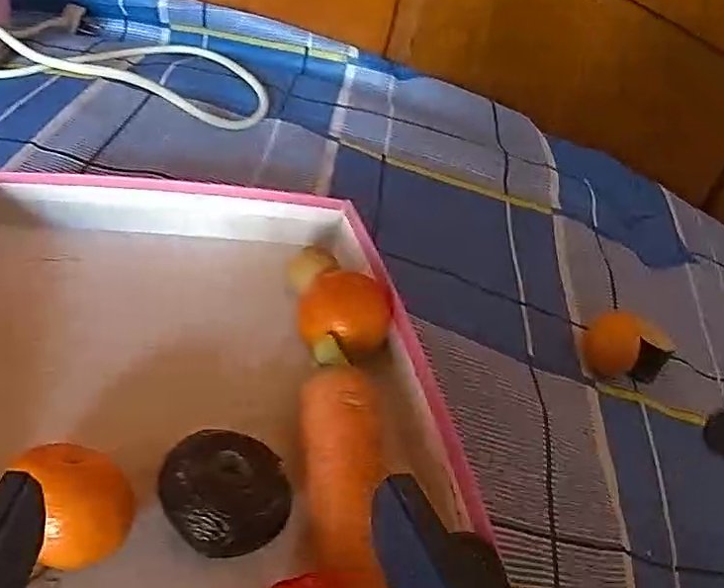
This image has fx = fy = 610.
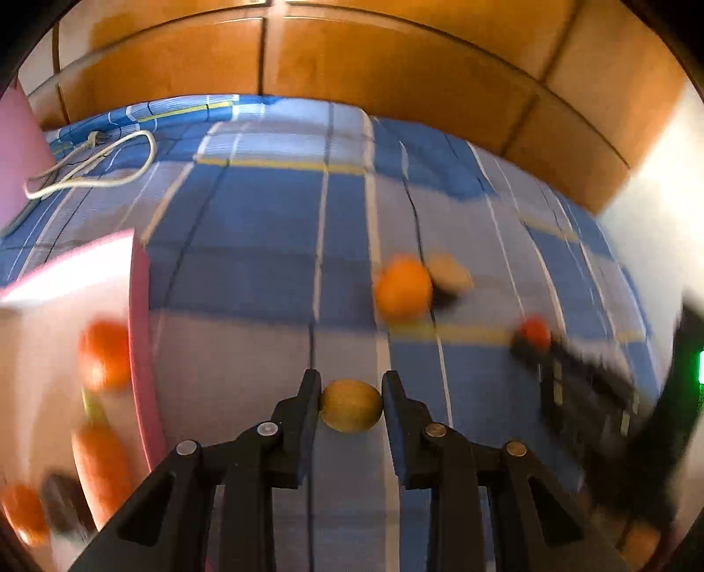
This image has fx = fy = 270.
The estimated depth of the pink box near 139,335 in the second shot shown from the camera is 4.2 inches.
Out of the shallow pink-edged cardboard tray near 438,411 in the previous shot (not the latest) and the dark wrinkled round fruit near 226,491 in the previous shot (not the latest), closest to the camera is the dark wrinkled round fruit.
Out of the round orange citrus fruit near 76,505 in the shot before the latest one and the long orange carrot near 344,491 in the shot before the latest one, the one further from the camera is the long orange carrot.
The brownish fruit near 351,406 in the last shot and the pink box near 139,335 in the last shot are 4.4 inches apart.
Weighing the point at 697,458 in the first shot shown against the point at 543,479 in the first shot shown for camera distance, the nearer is the point at 543,479 in the first shot shown.
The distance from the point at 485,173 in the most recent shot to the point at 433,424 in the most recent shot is 13.0 inches.
